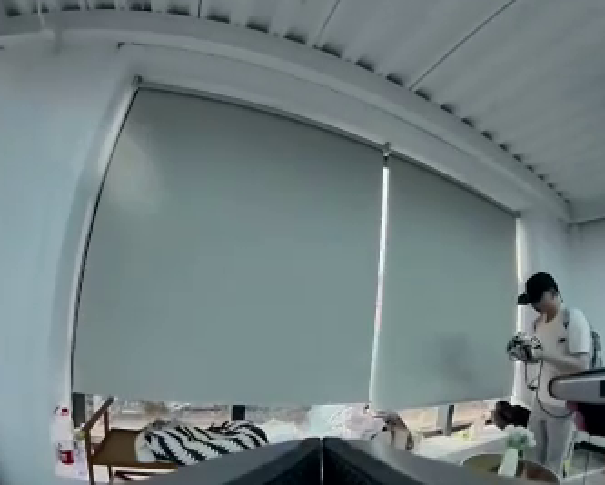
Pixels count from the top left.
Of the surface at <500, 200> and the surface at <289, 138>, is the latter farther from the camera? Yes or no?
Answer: no
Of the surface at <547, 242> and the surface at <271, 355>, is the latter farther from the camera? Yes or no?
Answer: no
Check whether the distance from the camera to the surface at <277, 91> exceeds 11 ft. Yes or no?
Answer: no
